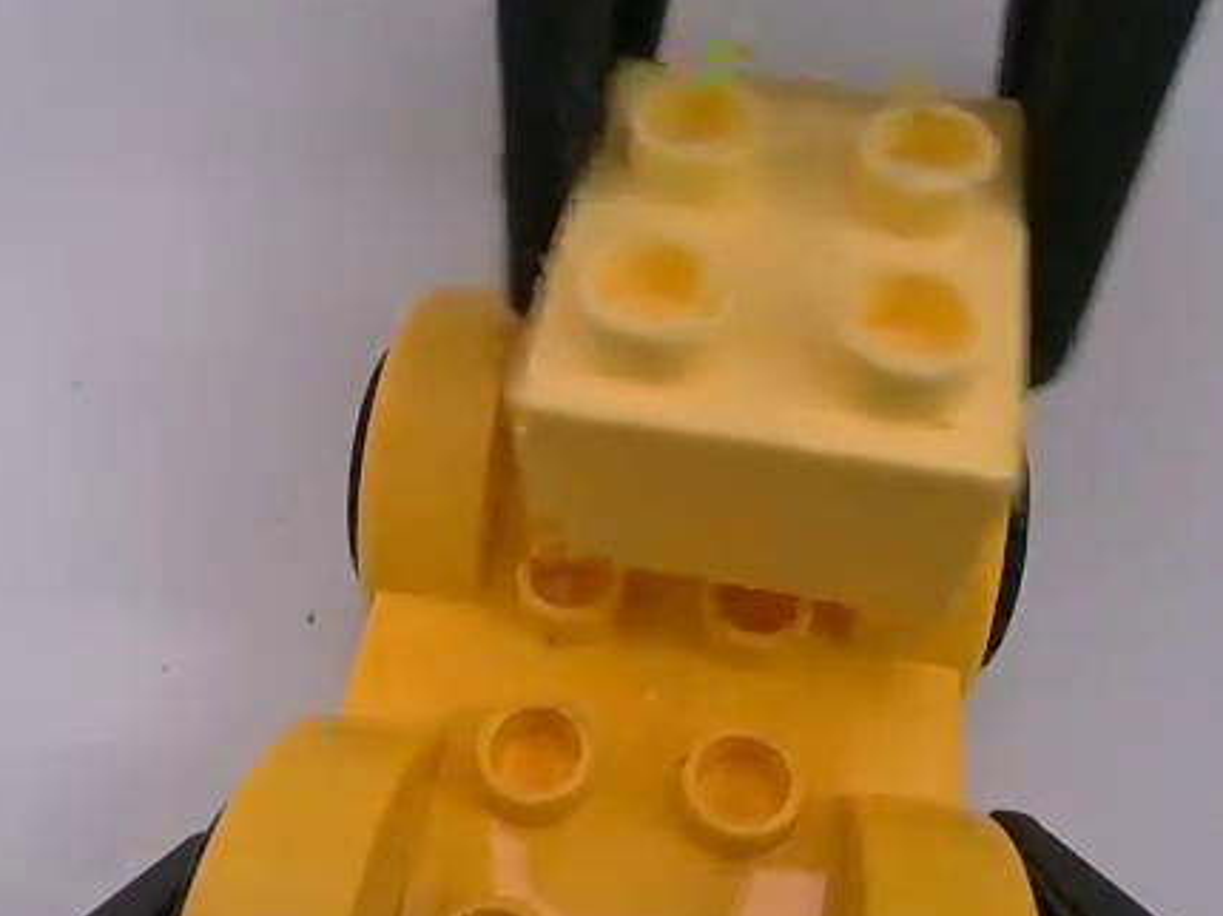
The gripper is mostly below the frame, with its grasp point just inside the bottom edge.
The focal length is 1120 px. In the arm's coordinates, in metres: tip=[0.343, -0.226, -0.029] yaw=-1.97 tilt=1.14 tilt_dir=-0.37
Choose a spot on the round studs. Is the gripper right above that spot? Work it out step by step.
Round studs: pixel (567, 581)
Where the gripper would land: (601, 885)
Offset right in the picture: about -0.001 m
Offset up in the picture: about 0.021 m
Picture right, in the arm's axes = (cos(yaw), sin(yaw)) = (cos(-1.97), sin(-1.97)) = (-0.389, -0.921)
Picture up, in the arm's axes = (-sin(yaw), cos(yaw)) = (0.921, -0.389)
Move = offset right * picture right + offset up * picture up = -0.001 * (-0.389, -0.921) + 0.021 * (0.921, -0.389) = (0.020, -0.007) m
Goal = tip + move = (0.343, -0.226) + (0.020, -0.007) = (0.363, -0.233) m
Distance to move = sqrt(0.020^2 + (-0.007)^2) = 0.021 m
Lined up (within 0.02 m)? 0.021 >= 0.02, so no
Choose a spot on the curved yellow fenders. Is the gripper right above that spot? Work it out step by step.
Curved yellow fenders: pixel (422, 459)
Where the gripper would land: (601, 885)
Offset right in the picture: about -0.013 m
Offset up in the picture: about 0.028 m
Picture right, in the arm's axes = (cos(yaw), sin(yaw)) = (cos(-1.97), sin(-1.97)) = (-0.389, -0.921)
Picture up, in the arm's axes = (-sin(yaw), cos(yaw)) = (0.921, -0.389)
Move = offset right * picture right + offset up * picture up = -0.013 * (-0.389, -0.921) + 0.028 * (0.921, -0.389) = (0.031, 0.001) m
Goal = tip + move = (0.343, -0.226) + (0.031, 0.001) = (0.374, -0.225) m
Distance to move = sqrt(0.031^2 + 0.001^2) = 0.031 m
Lined up (within 0.02 m)? 0.031 >= 0.02, so no
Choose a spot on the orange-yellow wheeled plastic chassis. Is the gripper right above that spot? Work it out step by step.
Orange-yellow wheeled plastic chassis: pixel (644, 687)
Where the gripper would land: (601, 885)
Offset right in the picture: about 0.005 m
Offset up in the picture: about 0.012 m
Picture right, in the arm's axes = (cos(yaw), sin(yaw)) = (cos(-1.97), sin(-1.97)) = (-0.389, -0.921)
Picture up, in the arm's axes = (-sin(yaw), cos(yaw)) = (0.921, -0.389)
Move = offset right * picture right + offset up * picture up = 0.005 * (-0.389, -0.921) + 0.012 * (0.921, -0.389) = (0.009, -0.009) m
Goal = tip + move = (0.343, -0.226) + (0.009, -0.009) = (0.352, -0.235) m
Distance to move = sqrt(0.009^2 + (-0.009)^2) = 0.013 m
Lined up (within 0.02 m)? 0.013 < 0.02, so yes
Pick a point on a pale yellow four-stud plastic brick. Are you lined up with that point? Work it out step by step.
Pale yellow four-stud plastic brick: pixel (772, 459)
Where the gripper would land: (601, 885)
Offset right in the picture: about 0.014 m
Offset up in the picture: about 0.013 m
Picture right, in the arm's axes = (cos(yaw), sin(yaw)) = (cos(-1.97), sin(-1.97)) = (-0.389, -0.921)
Picture up, in the arm's axes = (-sin(yaw), cos(yaw)) = (0.921, -0.389)
Move = offset right * picture right + offset up * picture up = 0.014 * (-0.389, -0.921) + 0.013 * (0.921, -0.389) = (0.007, -0.018) m
Goal = tip + move = (0.343, -0.226) + (0.007, -0.018) = (0.350, -0.244) m
Distance to move = sqrt(0.007^2 + (-0.018)^2) = 0.019 m
Lined up (within 0.02 m)? 0.019 < 0.02, so yes
